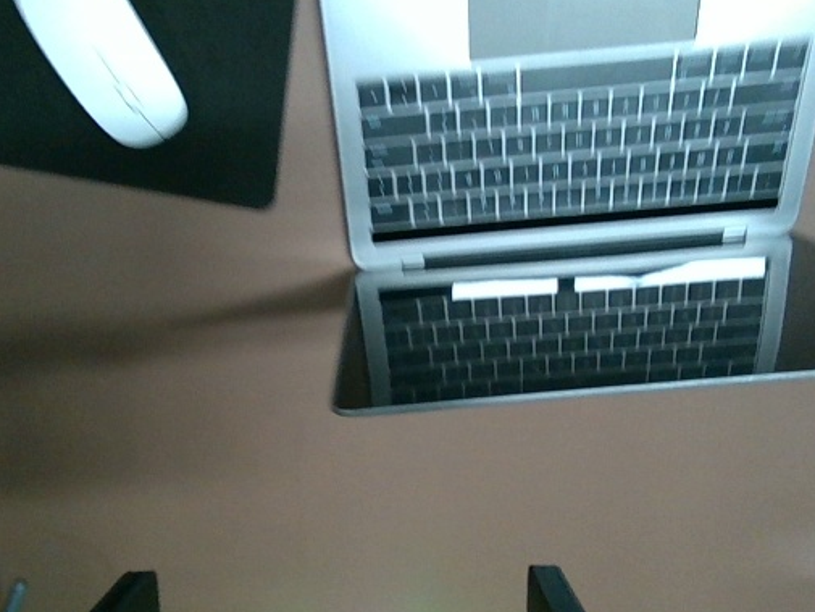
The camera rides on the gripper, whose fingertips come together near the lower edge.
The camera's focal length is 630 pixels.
how far till the fingertips are even with the black mousepad -> about 21.9 centimetres
Which way and how far, horizontally and vertically, to line the fingers up with the black mousepad? -> 8.8 centimetres to the left, then 24.0 centimetres up
Side of the white mouse at (87,31) with respect to the end effector: left or right? -> left
tool tip to the laptop at (559,117), distance please -> about 32.3 centimetres
What advance is still needed to bring the fingertips level with the white mouse at (87,31)? -> about 20.2 centimetres
